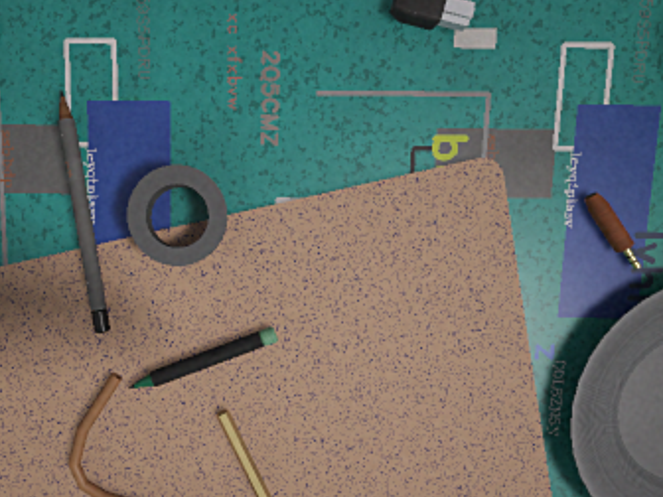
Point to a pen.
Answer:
(208, 357)

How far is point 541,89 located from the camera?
31.0 centimetres

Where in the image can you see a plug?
(429, 6)

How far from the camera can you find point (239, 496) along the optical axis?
0.906ft

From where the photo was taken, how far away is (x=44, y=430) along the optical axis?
25.2 cm

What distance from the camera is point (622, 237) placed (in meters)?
0.311

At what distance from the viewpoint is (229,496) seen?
275mm
